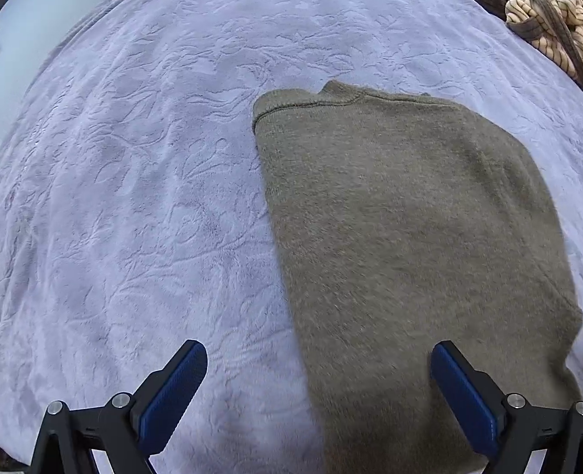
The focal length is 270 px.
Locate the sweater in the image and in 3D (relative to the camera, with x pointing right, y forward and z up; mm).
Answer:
(409,245), at (64, 138, -4)

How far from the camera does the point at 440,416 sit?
0.10 meters

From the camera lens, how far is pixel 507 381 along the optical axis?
0.10 meters

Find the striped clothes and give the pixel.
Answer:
[581, 33]

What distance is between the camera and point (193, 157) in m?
0.20

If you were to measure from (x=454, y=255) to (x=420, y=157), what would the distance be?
0.241 feet

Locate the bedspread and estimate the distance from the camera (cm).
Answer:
(131,210), 19.5 cm

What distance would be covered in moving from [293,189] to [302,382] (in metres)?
0.12

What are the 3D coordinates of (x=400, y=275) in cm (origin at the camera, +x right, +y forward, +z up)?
(5.7, 13.1, -2.0)

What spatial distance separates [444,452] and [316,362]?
87 millimetres

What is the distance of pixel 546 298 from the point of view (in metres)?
0.12

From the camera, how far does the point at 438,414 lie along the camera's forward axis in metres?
0.10

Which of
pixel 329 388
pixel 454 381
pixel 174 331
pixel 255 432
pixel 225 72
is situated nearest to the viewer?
pixel 454 381

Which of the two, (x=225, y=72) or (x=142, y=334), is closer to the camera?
(x=142, y=334)

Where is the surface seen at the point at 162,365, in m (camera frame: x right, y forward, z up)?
(-0.091, 0.155, -0.085)

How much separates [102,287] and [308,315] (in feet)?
0.55

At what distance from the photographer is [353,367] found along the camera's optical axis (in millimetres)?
112

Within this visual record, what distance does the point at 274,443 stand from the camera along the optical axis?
0.13 metres

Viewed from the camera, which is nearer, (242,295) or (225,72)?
(242,295)

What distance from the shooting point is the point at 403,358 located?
4.39 inches
